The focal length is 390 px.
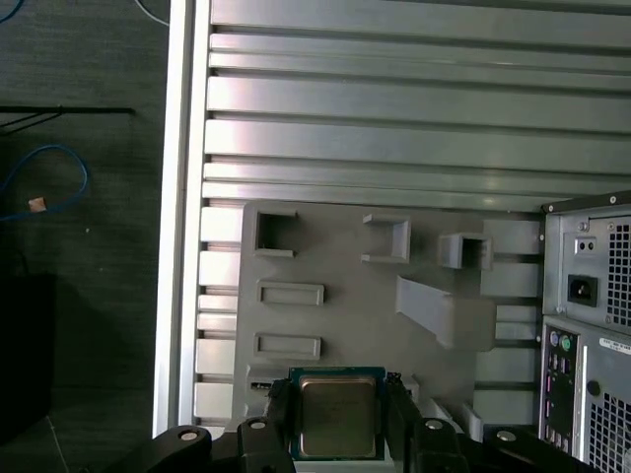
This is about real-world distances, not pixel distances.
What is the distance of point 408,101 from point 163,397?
35.2cm

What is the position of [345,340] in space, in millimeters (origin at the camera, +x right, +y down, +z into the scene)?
(27, 89, 349)

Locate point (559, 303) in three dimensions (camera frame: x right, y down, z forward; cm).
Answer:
(22.0, 5.6, 34.8)

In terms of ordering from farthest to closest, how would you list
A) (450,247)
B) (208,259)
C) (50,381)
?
(50,381)
(208,259)
(450,247)

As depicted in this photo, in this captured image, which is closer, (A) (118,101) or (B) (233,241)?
(B) (233,241)

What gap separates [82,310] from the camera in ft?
3.860

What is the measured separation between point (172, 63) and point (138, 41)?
41.18 inches

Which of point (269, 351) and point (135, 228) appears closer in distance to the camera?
point (269, 351)

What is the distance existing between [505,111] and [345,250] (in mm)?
199

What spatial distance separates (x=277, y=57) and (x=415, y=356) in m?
0.300

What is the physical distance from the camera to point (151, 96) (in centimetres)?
119.6

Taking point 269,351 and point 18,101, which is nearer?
point 269,351

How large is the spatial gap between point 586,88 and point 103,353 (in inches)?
51.47

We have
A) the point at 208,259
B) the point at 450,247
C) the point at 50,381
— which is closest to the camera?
the point at 450,247

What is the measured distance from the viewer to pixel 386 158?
357mm

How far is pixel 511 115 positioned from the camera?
1.186 ft

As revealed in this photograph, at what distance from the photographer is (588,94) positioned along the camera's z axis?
36.6cm

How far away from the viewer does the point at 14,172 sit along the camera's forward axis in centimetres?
118.6

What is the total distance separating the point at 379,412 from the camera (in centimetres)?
14.9

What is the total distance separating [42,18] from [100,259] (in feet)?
2.523

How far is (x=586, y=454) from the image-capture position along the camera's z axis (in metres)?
0.295

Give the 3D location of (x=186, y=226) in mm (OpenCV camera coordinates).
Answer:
(-117, -14, 353)

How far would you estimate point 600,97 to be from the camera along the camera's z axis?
365mm
